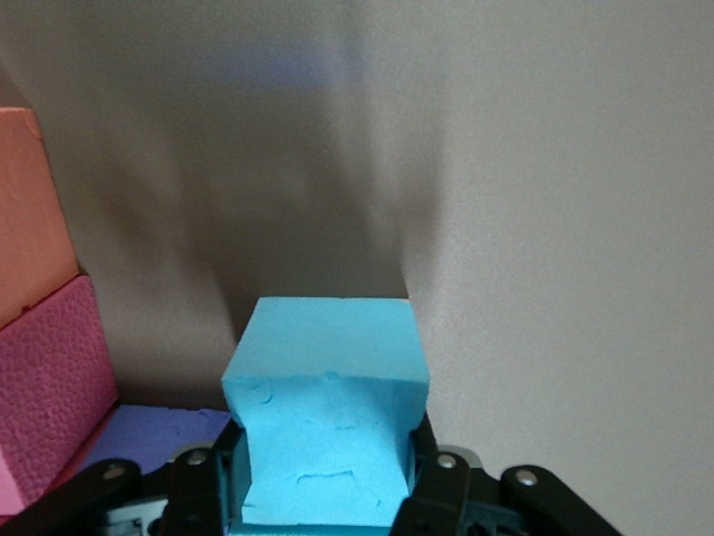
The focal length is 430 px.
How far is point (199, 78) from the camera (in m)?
0.145
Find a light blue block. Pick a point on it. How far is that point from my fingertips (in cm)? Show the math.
Where the fingertips would meet: at (333, 436), depth ≈ 16.4 cm
Light blue block: at (326, 379), depth ≈ 12.9 cm
Ahead = object depth - fingertip depth = 12.9 - 16.4 = -3.5 cm
Right of the fingertips ≈ 0.0 cm
Down from the fingertips ≈ -3.1 cm
Distance = sqrt(ahead^2 + right^2 + down^2) = sqrt((-3.5)^2 + 0.0^2 + (-3.1)^2) = 4.7 cm
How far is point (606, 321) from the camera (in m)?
0.186
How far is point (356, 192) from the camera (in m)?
0.162
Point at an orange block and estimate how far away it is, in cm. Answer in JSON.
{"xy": [38, 261], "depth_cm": 14.8}
